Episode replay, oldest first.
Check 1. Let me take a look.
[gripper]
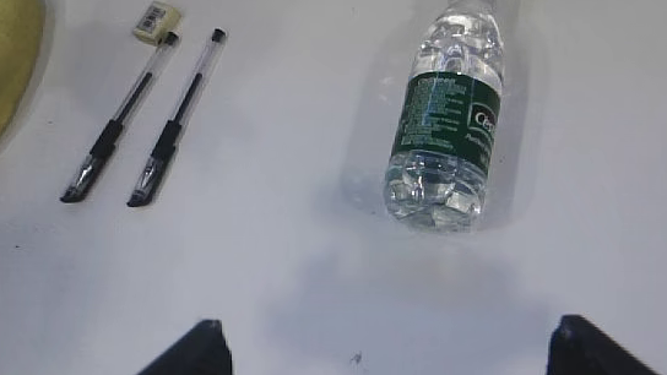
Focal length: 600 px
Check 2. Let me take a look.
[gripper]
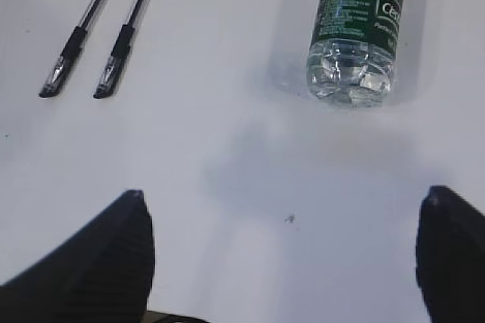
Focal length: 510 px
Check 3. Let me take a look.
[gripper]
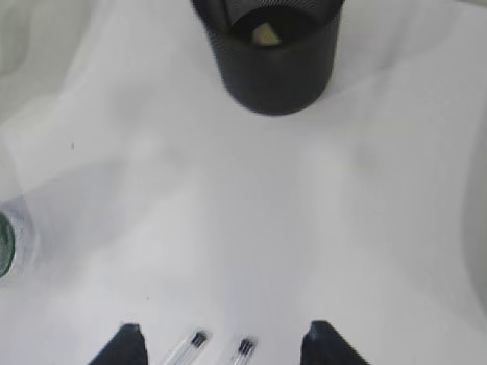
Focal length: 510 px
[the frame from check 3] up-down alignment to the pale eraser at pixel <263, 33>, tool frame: up by 51 millimeters
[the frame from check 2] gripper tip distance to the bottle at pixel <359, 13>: 237 millimeters
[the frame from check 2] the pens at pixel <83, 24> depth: 451 millimeters
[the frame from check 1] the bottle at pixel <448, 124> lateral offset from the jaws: right by 41 millimeters
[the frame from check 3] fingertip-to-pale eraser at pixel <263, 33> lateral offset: right by 35 millimeters
